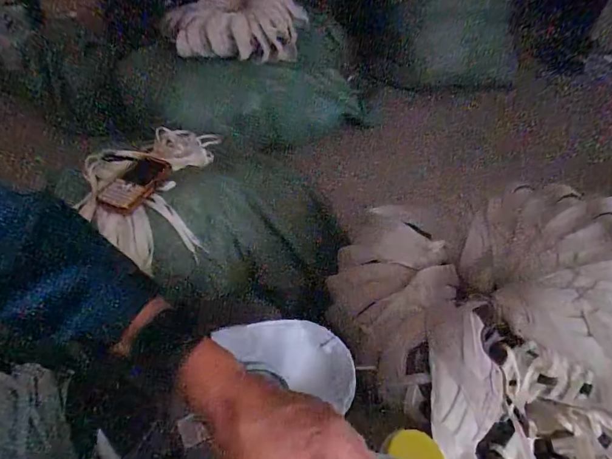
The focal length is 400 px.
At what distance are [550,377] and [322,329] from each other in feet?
0.95

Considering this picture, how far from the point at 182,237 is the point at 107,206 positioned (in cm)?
11.5

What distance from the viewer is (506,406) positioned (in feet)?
1.68

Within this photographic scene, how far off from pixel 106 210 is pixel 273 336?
13.47 inches

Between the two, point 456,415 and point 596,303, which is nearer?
point 456,415

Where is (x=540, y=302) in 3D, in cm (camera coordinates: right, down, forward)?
(29.5, 9.1, 50.5)

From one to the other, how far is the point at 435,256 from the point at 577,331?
0.757 feet

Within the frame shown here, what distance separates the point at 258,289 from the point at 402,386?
0.962ft

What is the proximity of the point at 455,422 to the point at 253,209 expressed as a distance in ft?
1.40

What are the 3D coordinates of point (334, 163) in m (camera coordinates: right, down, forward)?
(0.043, -0.099, 0.600)

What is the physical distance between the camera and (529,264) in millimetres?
557

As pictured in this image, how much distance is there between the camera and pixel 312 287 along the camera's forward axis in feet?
2.27

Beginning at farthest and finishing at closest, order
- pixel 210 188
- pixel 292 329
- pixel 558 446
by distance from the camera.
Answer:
pixel 210 188 → pixel 558 446 → pixel 292 329

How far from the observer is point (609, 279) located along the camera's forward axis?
51.4 cm

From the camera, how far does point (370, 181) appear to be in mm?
613

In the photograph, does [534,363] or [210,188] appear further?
[210,188]

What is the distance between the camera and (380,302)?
1.956 feet

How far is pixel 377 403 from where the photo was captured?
0.48 metres

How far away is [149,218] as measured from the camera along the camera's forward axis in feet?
1.97

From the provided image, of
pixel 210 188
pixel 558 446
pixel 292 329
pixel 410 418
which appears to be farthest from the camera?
pixel 210 188

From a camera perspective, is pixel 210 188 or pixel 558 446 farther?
pixel 210 188

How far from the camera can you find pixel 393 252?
26.94 inches

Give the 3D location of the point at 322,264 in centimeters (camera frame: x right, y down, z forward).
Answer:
(2.8, 6.1, 70.3)
